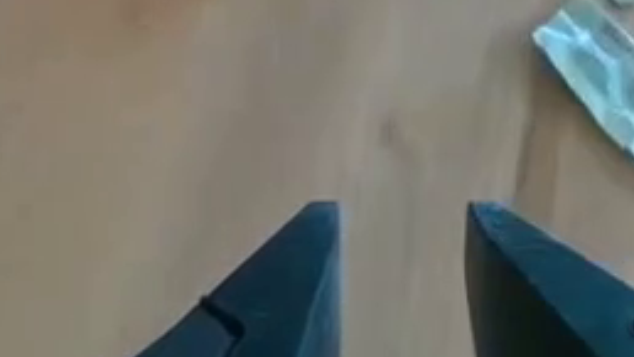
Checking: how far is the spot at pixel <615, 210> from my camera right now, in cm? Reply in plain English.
Looks like 20.4cm.

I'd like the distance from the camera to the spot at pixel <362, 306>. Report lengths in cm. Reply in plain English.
Maybe 18.1cm.

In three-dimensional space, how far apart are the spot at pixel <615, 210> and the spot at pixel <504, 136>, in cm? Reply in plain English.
The distance is about 3.4cm.

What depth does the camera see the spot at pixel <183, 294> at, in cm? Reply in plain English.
17.4cm from the camera.

